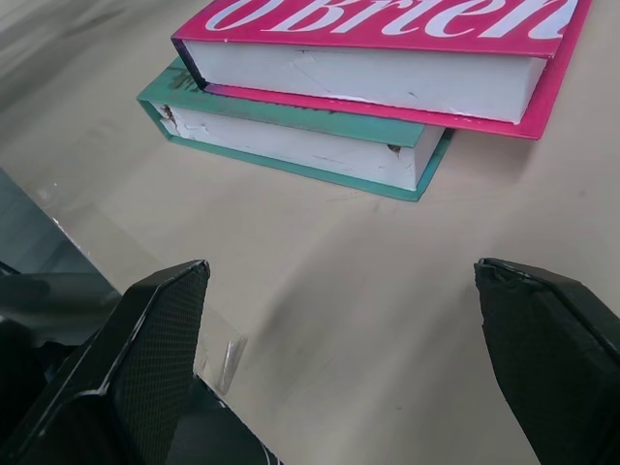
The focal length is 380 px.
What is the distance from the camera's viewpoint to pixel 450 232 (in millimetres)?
140

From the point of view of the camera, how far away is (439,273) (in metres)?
0.132

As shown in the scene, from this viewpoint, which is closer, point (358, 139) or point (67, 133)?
point (358, 139)

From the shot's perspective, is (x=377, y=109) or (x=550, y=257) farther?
(x=377, y=109)

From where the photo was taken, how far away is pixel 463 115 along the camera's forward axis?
5.37 inches

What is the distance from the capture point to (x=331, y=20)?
0.511ft

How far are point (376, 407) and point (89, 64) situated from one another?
1.193ft

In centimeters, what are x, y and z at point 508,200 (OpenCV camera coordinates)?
(7.7, -1.3, 14.3)

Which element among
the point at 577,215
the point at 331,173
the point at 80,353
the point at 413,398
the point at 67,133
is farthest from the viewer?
the point at 67,133

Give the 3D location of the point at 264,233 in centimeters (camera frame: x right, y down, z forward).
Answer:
(-1.7, 0.0, 16.5)

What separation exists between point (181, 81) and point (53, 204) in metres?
0.104

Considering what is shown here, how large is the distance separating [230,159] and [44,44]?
0.355 meters

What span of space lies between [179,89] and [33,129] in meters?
0.163

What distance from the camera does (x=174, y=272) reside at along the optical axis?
8.6cm

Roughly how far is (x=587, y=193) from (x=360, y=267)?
85 mm

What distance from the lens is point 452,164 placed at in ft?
0.526

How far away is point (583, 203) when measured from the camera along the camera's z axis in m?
0.133

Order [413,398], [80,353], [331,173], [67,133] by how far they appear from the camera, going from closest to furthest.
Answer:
[80,353] → [413,398] → [331,173] → [67,133]

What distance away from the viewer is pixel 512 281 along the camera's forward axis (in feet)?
0.265

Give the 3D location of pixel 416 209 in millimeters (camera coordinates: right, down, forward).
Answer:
(44, -10, 151)

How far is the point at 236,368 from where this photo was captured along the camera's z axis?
13.3cm

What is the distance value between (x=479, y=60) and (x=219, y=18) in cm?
12.8

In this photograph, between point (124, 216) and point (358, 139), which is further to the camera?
point (124, 216)
